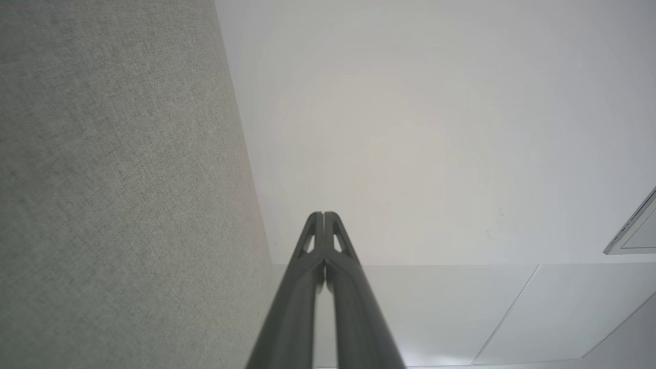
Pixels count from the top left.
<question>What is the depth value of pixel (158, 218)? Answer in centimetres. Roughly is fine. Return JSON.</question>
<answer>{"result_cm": 19}</answer>
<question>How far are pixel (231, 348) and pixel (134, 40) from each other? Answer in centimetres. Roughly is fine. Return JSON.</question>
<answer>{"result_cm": 33}</answer>
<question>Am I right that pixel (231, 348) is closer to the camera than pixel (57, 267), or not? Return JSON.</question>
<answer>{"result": false}</answer>
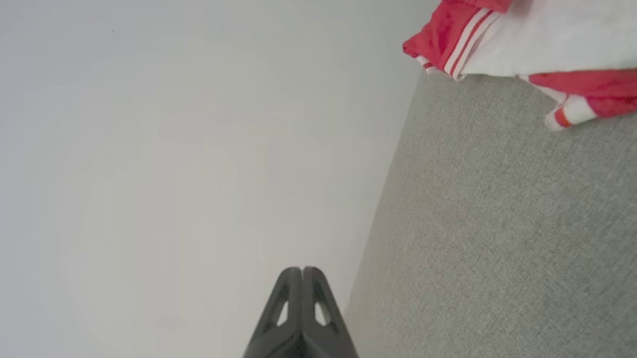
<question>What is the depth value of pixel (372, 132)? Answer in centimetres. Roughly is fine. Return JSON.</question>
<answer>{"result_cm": 59}</answer>
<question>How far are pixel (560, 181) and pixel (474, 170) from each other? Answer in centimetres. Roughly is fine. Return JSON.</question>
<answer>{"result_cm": 7}</answer>
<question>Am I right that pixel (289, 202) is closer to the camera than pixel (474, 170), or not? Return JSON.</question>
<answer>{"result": false}</answer>
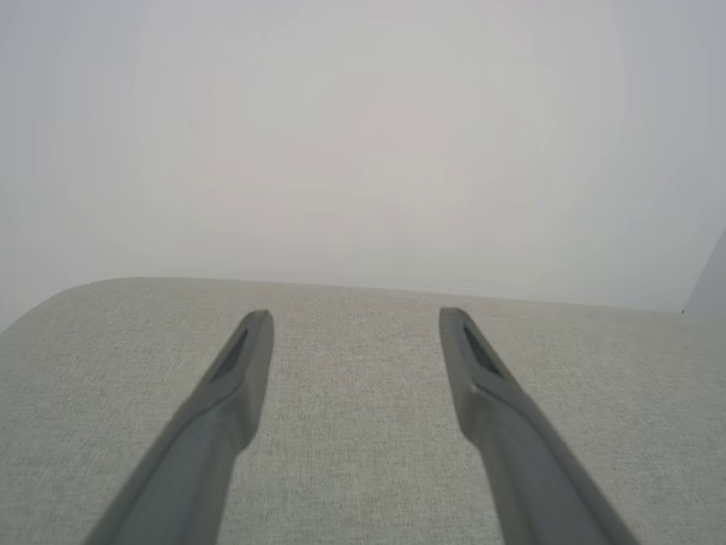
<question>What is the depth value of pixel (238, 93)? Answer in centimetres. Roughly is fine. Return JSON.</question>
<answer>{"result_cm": 54}</answer>
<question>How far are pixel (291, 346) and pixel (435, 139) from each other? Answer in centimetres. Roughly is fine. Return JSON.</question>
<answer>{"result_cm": 38}</answer>
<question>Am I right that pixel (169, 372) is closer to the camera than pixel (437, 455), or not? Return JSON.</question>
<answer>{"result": false}</answer>
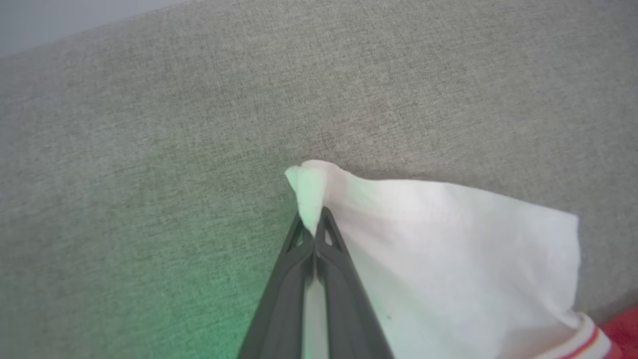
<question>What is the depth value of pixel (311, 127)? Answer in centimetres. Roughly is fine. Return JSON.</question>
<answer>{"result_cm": 11}</answer>
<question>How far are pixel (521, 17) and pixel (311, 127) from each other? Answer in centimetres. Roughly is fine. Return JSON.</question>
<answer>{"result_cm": 14}</answer>
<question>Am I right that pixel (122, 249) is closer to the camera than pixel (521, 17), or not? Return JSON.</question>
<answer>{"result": true}</answer>
